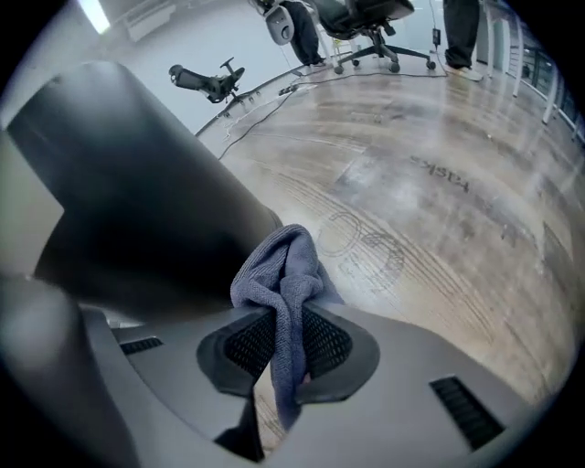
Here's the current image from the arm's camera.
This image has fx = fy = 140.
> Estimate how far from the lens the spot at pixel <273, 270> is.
105 mm
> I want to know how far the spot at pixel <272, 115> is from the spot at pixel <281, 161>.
449 mm
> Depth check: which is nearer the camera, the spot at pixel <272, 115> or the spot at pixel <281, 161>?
the spot at pixel <281, 161>
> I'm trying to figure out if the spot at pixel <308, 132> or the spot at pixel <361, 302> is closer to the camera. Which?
the spot at pixel <361, 302>
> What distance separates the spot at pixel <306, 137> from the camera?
305 mm
